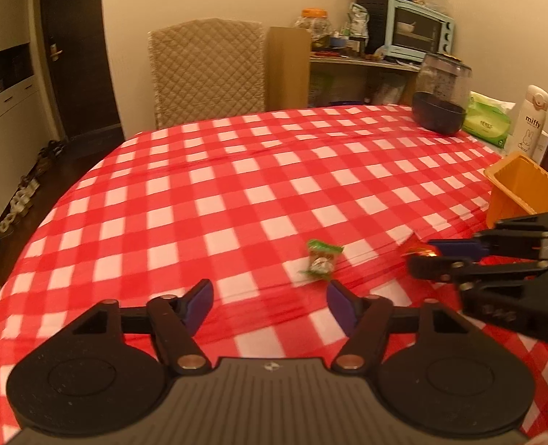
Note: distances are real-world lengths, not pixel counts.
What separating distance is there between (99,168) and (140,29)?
92.2cm

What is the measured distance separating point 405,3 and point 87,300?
4.501 feet

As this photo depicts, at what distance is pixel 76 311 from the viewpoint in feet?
0.56

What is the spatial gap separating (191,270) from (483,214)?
0.35m

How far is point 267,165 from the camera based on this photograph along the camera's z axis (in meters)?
0.33

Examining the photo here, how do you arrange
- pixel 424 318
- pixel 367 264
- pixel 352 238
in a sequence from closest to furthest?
pixel 424 318, pixel 367 264, pixel 352 238

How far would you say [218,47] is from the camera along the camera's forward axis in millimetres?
826

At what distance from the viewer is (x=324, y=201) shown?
28.4 centimetres

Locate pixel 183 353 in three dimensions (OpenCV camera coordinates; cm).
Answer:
(-2.4, 3.5, 6.4)

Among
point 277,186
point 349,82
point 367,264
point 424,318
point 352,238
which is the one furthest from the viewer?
point 349,82

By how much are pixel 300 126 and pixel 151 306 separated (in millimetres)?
406

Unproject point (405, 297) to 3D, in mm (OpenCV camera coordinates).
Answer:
(106, 61, 195)

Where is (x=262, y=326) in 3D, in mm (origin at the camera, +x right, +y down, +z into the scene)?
(-8, 72, 179)

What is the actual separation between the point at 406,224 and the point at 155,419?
27.3 centimetres

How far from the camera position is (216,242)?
0.781ft

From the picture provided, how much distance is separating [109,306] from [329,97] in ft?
4.66

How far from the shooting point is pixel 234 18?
919 mm

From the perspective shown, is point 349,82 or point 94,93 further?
point 94,93

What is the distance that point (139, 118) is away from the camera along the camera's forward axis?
1.08m

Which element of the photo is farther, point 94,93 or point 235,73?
point 94,93

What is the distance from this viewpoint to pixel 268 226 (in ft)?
0.83

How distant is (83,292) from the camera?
0.19 m

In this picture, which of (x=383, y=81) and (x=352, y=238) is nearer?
(x=352, y=238)
